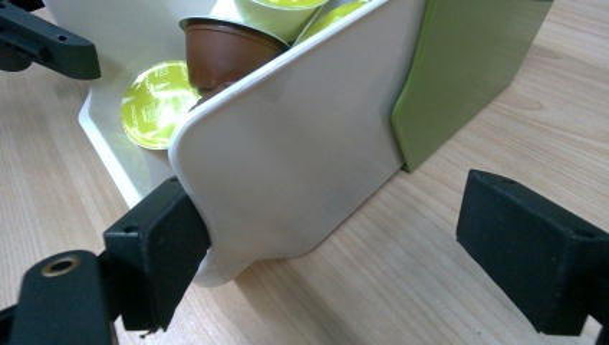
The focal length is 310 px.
The spot at x=550, y=88 and the spot at x=345, y=299: which one is nearer to the camera?
Answer:
The spot at x=345, y=299, it seems.
Locate any tray wall with one point.
Answer:
x=302, y=135
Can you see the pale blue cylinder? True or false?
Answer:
False.
How far away from the viewer does the spot at x=457, y=118 sit? No need to be exact.
Answer:
Roughly 7 inches from the viewpoint.
